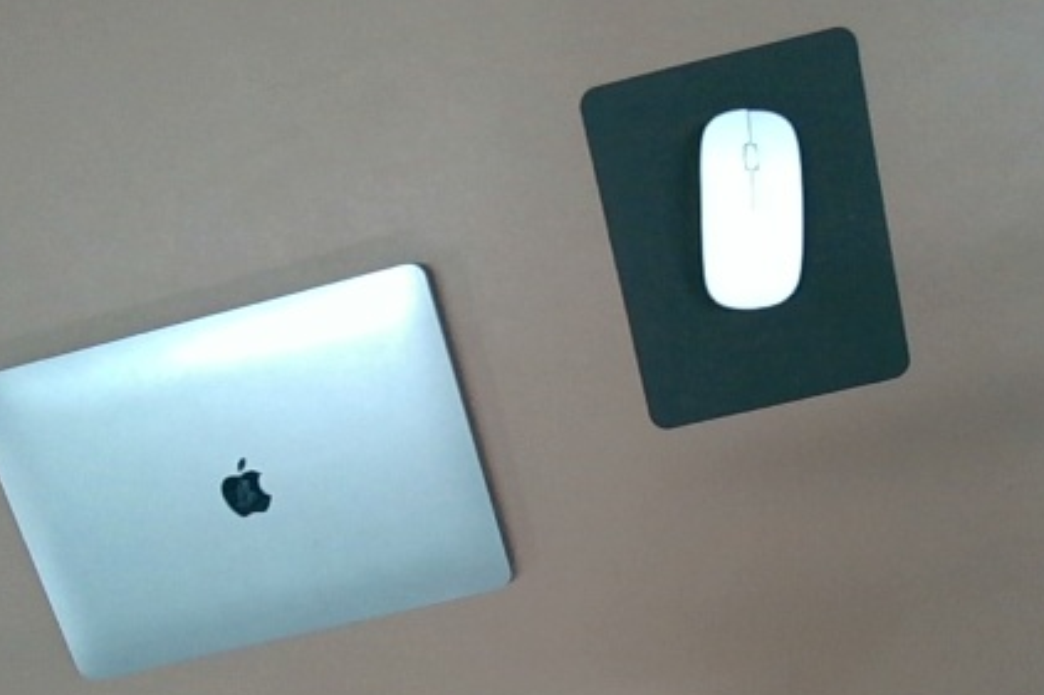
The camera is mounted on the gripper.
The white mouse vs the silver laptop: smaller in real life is the white mouse.
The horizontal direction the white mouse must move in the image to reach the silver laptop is left.
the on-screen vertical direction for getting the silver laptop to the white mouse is up
